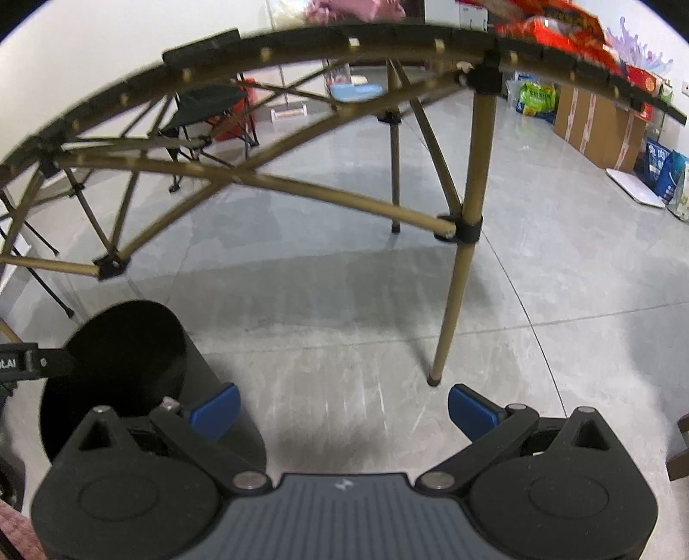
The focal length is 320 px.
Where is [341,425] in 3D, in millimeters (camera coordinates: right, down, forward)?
(-8, 179, 484)

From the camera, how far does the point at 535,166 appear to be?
106.6cm

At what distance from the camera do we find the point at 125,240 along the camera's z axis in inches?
35.42

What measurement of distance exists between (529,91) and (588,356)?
204.2cm

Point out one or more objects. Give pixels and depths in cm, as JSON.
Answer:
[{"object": "floor", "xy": [430, 301], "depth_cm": 63.3}]

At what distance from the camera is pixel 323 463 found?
1.461 feet

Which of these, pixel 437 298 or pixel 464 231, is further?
pixel 437 298

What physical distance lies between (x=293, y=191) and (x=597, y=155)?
1780 millimetres

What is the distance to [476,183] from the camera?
24.8 centimetres

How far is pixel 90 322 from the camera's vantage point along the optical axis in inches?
11.56

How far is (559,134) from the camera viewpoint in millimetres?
1401

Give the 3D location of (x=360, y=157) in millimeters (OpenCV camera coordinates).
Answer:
(52, -580, 1107)

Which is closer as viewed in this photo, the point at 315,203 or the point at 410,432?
the point at 410,432

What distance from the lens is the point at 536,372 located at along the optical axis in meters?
0.510

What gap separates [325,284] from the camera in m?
0.684

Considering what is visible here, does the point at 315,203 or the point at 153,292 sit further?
the point at 315,203

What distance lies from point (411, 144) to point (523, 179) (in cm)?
47.9

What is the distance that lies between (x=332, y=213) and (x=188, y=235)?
17.13 inches
